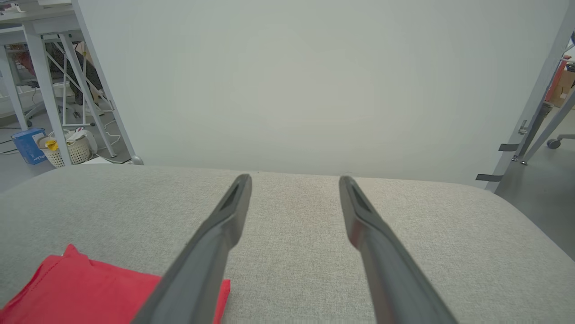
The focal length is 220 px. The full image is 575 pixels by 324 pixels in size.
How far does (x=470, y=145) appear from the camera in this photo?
1.642ft

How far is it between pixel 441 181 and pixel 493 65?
0.906 ft

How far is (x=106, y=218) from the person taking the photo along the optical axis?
0.335 metres

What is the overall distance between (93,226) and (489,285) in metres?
0.524

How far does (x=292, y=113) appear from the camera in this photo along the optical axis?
1.859 ft

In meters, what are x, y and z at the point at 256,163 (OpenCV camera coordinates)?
(-0.092, 0.007, 0.672)

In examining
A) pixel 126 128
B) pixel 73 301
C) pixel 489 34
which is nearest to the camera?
pixel 73 301

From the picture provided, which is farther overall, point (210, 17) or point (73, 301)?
point (210, 17)

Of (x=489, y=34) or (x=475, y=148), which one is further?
(x=475, y=148)

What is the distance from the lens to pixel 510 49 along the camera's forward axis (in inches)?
15.73

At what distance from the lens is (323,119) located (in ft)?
1.821

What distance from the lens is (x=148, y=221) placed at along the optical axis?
32.5cm

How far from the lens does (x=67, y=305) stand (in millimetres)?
208

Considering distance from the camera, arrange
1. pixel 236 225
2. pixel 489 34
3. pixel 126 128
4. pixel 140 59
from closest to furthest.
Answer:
pixel 236 225
pixel 489 34
pixel 140 59
pixel 126 128

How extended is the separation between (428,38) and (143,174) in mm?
643

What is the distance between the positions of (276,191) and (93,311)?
0.267m

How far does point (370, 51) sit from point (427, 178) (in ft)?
1.141

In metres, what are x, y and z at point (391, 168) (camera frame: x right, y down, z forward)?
(0.275, 0.020, 0.574)

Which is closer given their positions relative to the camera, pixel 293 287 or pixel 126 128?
pixel 293 287

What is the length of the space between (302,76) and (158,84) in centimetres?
41.6

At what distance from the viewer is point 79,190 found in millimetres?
408

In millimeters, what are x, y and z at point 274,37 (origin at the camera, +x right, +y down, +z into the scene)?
(-27, -275, 491)

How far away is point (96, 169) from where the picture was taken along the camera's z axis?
49.4 centimetres
